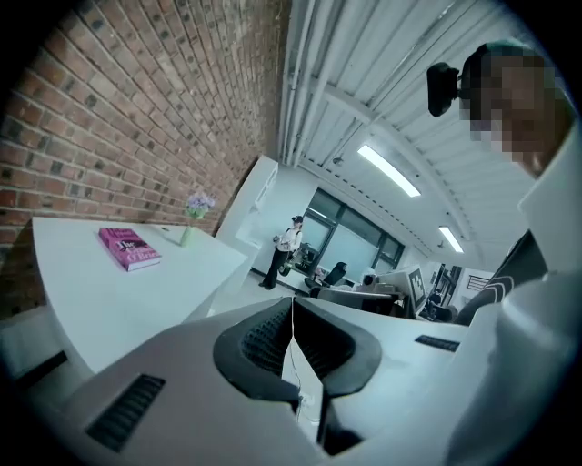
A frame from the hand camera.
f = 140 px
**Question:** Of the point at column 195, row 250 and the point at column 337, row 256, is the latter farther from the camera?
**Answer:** yep

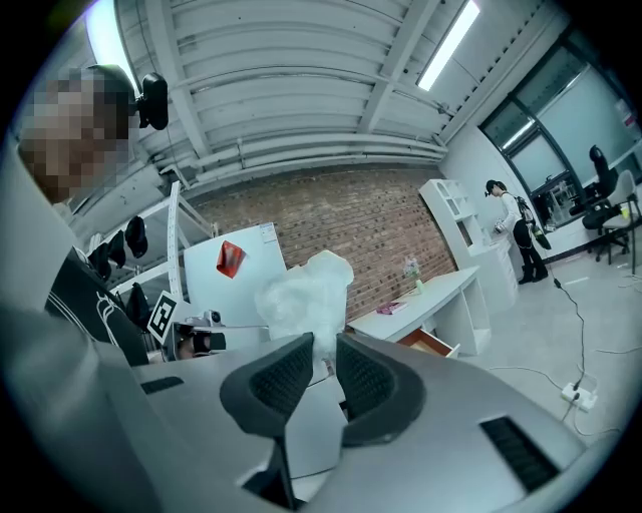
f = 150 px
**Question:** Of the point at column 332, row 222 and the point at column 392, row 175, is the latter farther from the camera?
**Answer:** yep

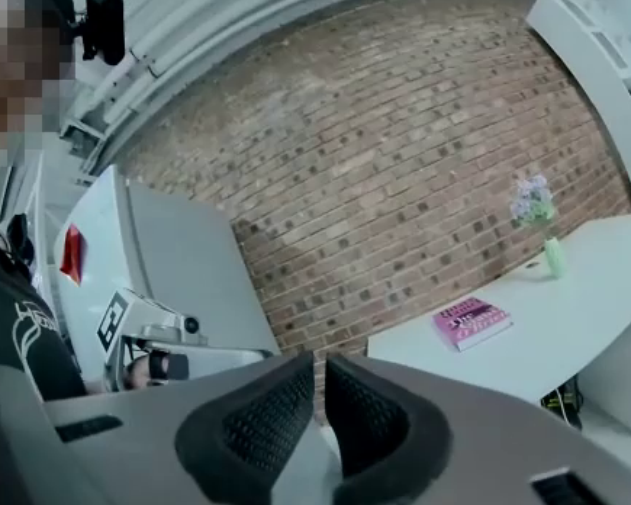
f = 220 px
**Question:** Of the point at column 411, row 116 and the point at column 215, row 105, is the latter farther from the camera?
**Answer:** yep

